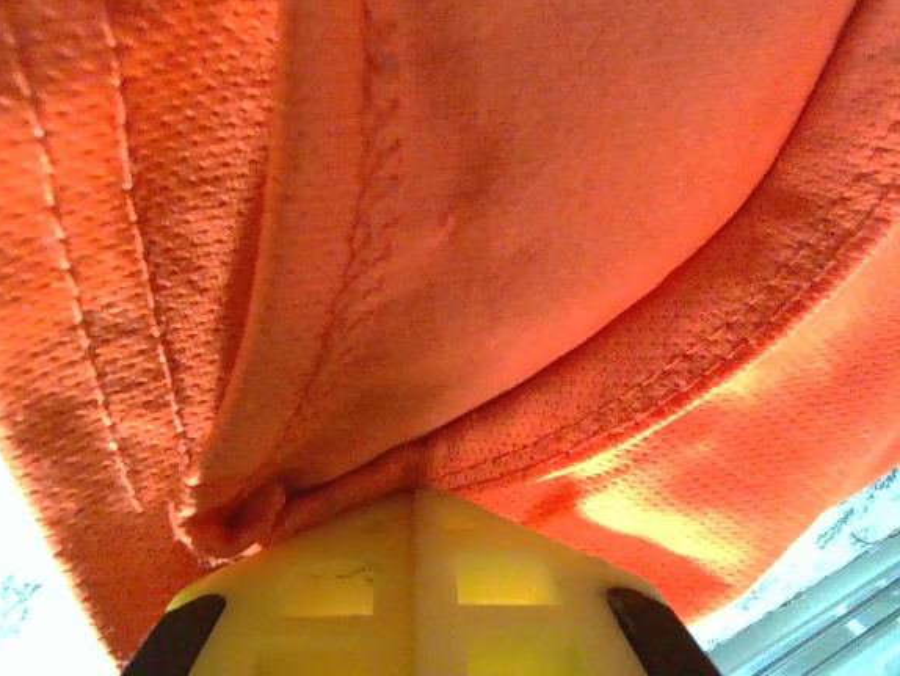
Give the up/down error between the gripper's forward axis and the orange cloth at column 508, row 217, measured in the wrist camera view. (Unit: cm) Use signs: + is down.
-5
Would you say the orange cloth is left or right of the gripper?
right
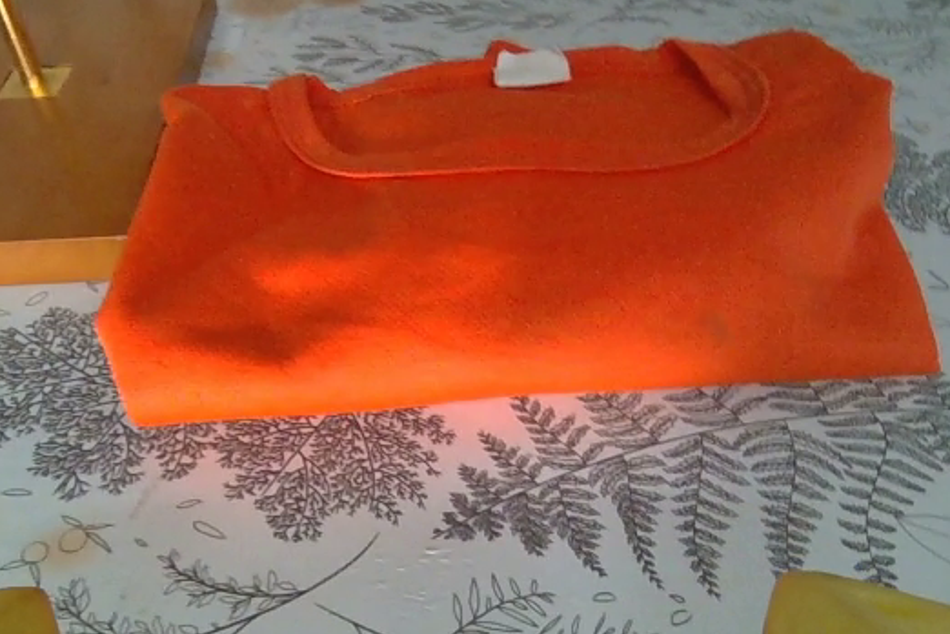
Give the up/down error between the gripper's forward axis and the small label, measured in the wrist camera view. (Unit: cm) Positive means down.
-6
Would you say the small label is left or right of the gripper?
right
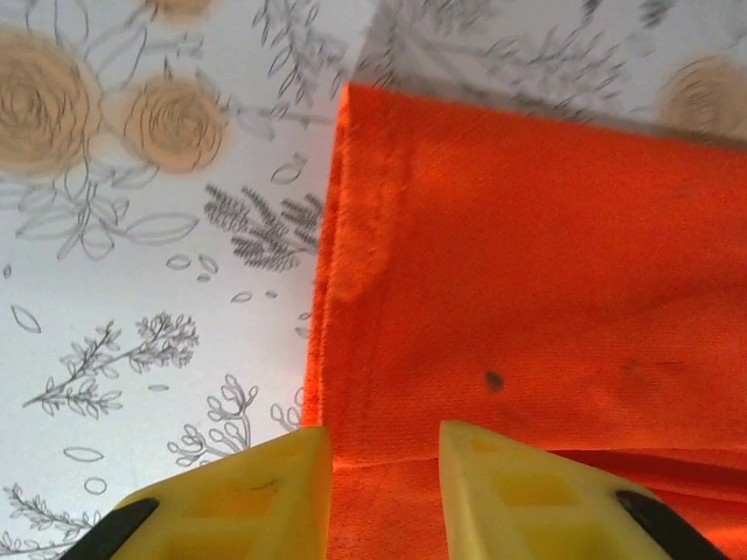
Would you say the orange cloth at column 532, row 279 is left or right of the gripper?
right
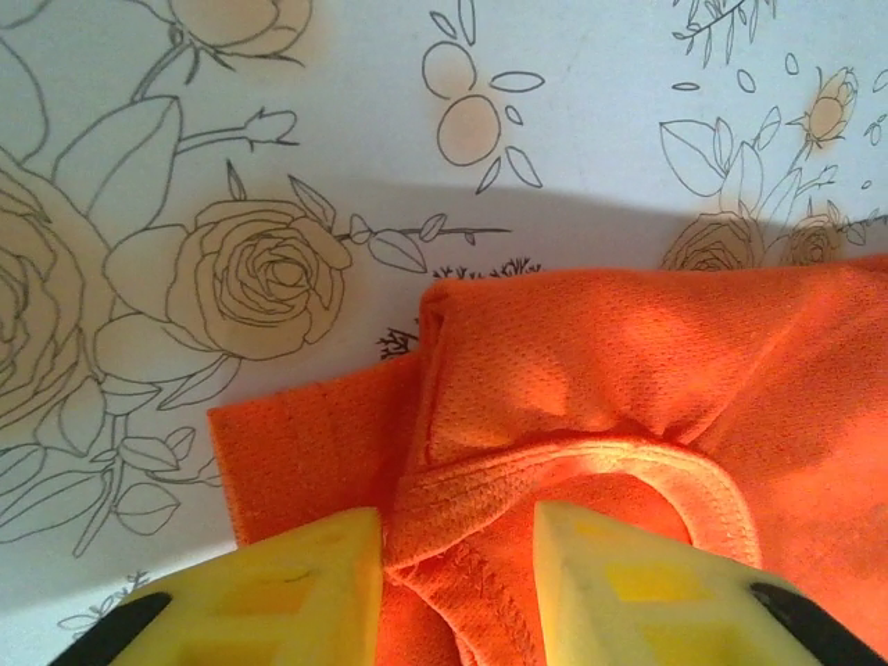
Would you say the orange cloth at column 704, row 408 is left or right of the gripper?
right
